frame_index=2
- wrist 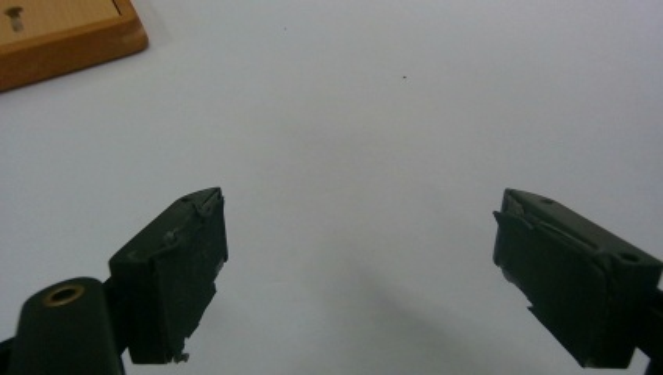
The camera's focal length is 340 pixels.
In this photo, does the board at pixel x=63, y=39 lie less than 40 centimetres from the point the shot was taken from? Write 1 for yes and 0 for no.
1
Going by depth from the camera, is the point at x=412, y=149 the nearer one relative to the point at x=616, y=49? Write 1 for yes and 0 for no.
1
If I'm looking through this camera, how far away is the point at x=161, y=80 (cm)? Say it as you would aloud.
Twenty centimetres
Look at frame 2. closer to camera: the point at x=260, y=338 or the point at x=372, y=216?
The point at x=260, y=338
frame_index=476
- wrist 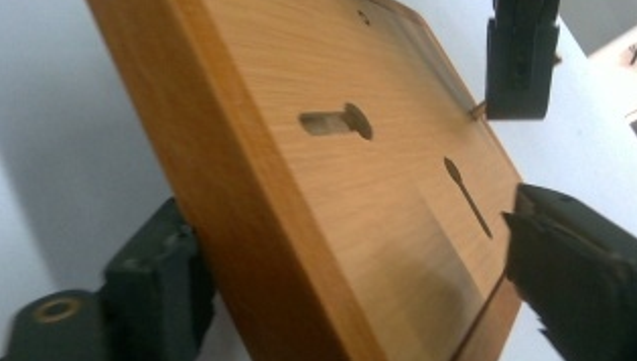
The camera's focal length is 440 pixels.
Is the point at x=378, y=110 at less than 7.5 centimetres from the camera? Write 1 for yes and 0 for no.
0
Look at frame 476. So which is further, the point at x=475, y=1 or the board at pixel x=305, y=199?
The point at x=475, y=1
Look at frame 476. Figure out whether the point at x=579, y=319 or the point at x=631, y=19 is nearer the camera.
The point at x=579, y=319
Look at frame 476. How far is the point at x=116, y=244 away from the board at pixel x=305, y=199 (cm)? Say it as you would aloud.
Seven centimetres
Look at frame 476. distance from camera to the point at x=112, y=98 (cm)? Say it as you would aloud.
Thirteen centimetres
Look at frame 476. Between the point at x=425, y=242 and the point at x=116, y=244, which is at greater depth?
The point at x=116, y=244
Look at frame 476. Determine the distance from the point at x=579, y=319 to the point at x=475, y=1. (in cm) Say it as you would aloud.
Thirty centimetres
